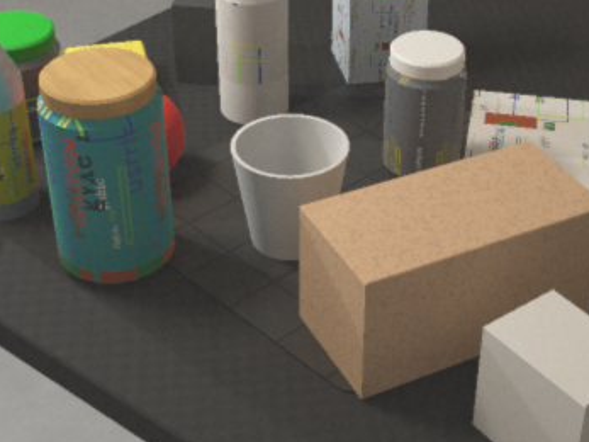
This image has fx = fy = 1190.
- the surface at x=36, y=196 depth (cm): 94.4
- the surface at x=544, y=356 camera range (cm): 67.9
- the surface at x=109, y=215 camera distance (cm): 82.2
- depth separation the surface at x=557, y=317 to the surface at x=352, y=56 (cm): 37.1
